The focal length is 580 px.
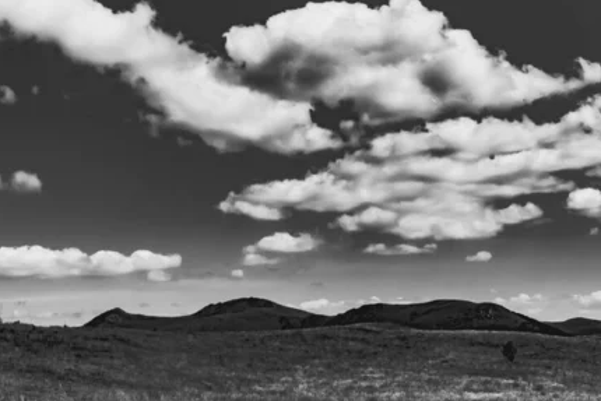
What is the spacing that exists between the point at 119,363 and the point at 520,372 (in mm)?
28083

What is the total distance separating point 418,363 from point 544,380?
1194 cm

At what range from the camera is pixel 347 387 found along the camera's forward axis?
31.5 metres

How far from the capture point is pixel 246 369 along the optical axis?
4321 centimetres

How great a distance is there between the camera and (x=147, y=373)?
3526cm

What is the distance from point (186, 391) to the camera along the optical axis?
27.2 metres

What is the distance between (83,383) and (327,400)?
12.4 meters

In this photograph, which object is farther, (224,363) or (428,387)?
(224,363)

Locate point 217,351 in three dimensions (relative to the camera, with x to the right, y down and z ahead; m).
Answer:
(-7.51, 13.69, 52.14)

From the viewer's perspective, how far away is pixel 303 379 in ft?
122

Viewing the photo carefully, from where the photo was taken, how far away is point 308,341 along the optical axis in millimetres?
60104

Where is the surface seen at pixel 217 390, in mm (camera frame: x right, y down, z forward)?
(-4281, 9818, 29668)

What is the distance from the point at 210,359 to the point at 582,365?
1200 inches

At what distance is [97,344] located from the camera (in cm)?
4644

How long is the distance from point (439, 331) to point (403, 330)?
163 inches

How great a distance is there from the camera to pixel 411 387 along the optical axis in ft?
102

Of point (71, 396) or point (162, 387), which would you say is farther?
point (162, 387)

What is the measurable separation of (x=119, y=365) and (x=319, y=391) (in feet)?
52.8

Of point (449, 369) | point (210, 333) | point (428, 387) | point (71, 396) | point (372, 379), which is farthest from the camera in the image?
point (210, 333)

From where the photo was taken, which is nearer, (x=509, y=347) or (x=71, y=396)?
(x=71, y=396)

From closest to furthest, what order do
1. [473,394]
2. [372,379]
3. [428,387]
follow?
[473,394] < [428,387] < [372,379]

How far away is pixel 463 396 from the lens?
25.4m

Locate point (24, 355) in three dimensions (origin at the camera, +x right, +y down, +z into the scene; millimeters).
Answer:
(-18366, 10361, 38372)
